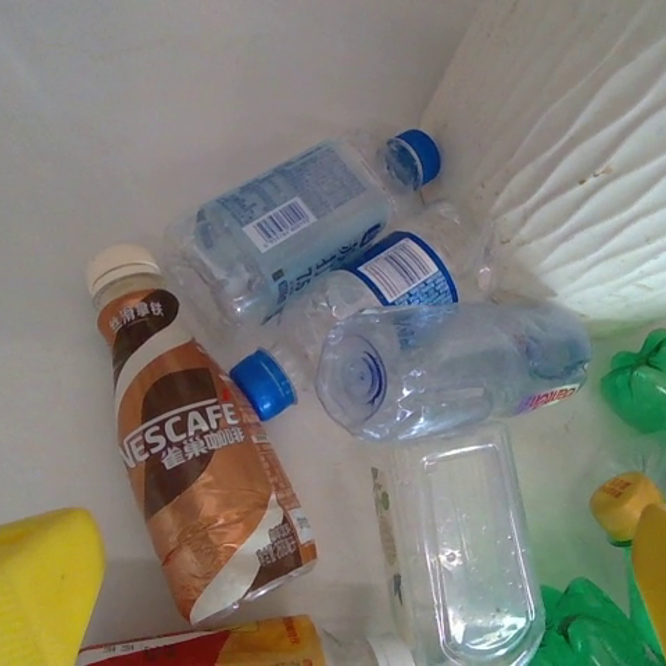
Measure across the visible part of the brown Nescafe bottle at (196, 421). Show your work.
Actual size ≈ 5.4 cm
Opposite edges: (119, 451), (248, 402)
Apparent size = sqrt((248 - 119)^2 + (451 - 402)^2) = 138 px
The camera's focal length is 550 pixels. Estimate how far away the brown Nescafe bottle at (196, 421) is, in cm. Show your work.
Depth = focal length * actual size / apparent size = 550 * 5.4 / 138 = 21.5 cm
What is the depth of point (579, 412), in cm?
33.9
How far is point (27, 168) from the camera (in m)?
0.279
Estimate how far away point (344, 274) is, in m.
0.264
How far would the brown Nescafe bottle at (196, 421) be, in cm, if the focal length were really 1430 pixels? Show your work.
Depth = focal length * actual size / apparent size = 1430 * 5.4 / 138 = 56.0 cm
